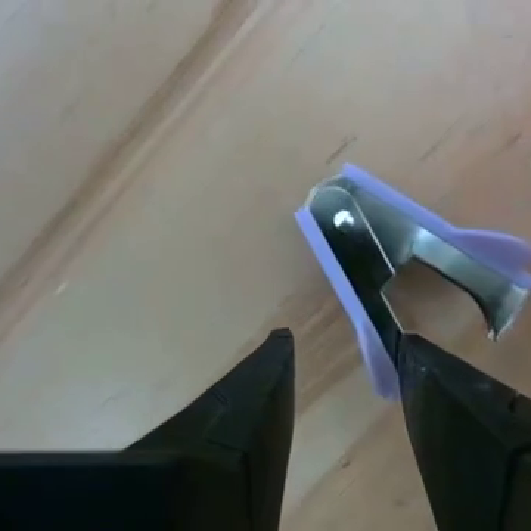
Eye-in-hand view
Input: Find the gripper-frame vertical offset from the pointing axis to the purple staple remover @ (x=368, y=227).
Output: The gripper should go 2.7 cm up.
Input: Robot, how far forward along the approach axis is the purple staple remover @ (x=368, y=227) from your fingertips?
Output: 0.8 cm more.
